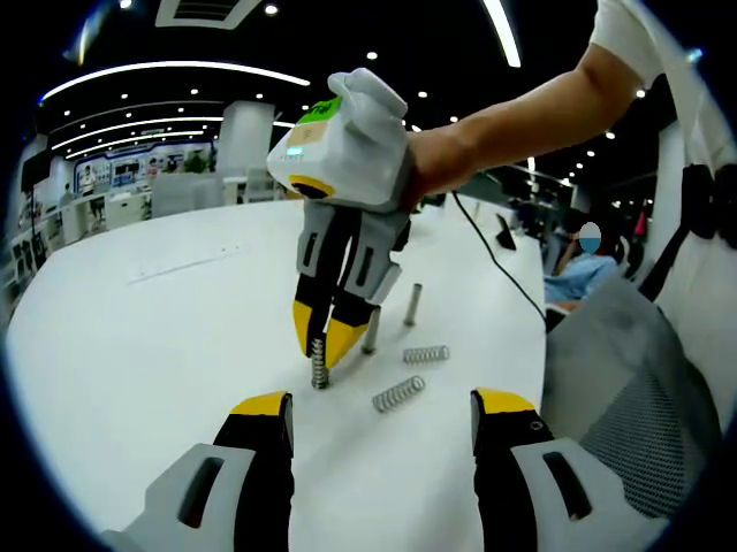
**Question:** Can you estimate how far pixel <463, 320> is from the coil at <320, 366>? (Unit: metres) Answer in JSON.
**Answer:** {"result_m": 0.245}

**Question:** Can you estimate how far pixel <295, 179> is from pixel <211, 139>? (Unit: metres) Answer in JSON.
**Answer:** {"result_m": 6.546}

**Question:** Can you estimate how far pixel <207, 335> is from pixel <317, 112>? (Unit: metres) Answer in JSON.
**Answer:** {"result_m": 0.260}

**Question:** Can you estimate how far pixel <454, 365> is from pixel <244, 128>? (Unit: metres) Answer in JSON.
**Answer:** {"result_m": 5.871}

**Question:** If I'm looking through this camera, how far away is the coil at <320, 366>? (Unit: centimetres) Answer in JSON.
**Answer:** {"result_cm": 19.3}

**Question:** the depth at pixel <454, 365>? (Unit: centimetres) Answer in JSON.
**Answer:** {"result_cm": 26.3}

